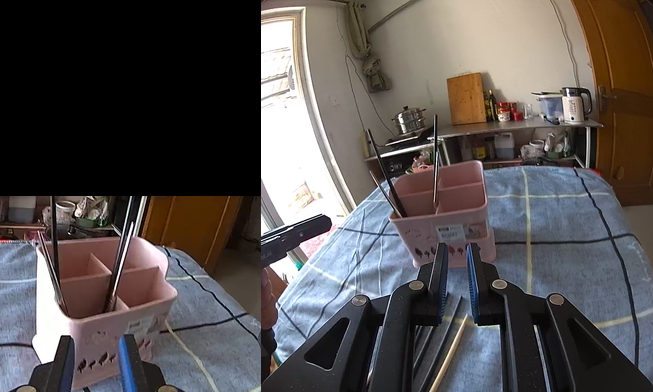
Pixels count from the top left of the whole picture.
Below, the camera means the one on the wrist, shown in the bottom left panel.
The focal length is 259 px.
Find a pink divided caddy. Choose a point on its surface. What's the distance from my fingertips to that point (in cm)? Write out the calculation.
Where the fingertips would meet: pixel (94, 343), depth ≈ 13.1 cm
Pink divided caddy: pixel (99, 323), depth ≈ 23.6 cm
Forward = object depth - fingertip depth = 23.6 - 13.1 = 10.5 cm
Right of the fingertips ≈ 0.4 cm
Down from the fingertips ≈ 0.9 cm
Total distance = √(forward² + right² + down²) = √(10.5² + 0.4² + 0.9²) = 10.5 cm
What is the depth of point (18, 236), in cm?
153.0
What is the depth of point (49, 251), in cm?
25.6
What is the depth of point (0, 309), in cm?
36.1
